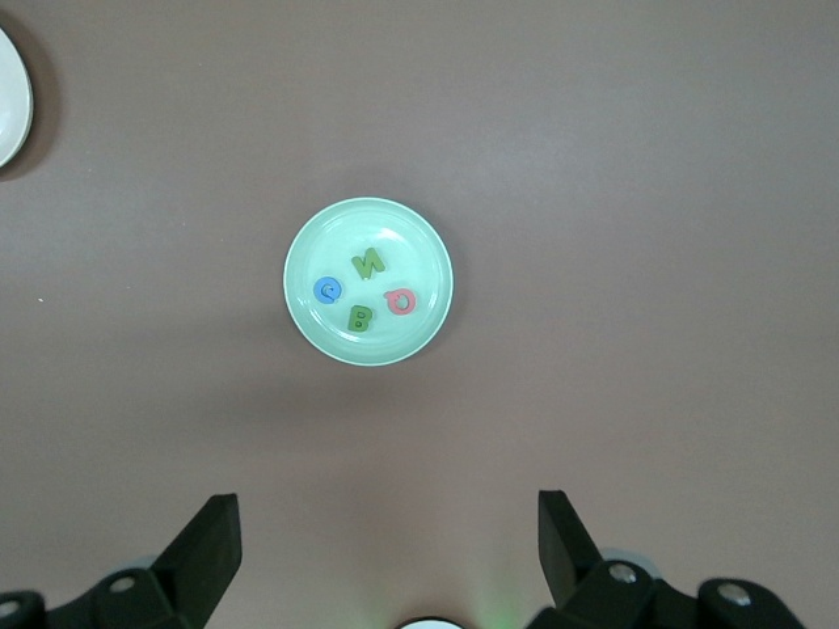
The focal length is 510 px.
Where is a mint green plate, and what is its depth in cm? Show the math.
Position in the image: (369, 281)
Opposite edges: (308, 222), (428, 341)
Apparent size = √((428 - 308)² + (341 - 222)²) = 169 px
Actual size ≈ 19.7 cm
Distance from the camera = focal length · actual size / apparent size = 510 · 19.7 / 169 = 59.4 cm
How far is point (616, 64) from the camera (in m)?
0.569
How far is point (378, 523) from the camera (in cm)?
67.2
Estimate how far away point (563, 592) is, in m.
0.122
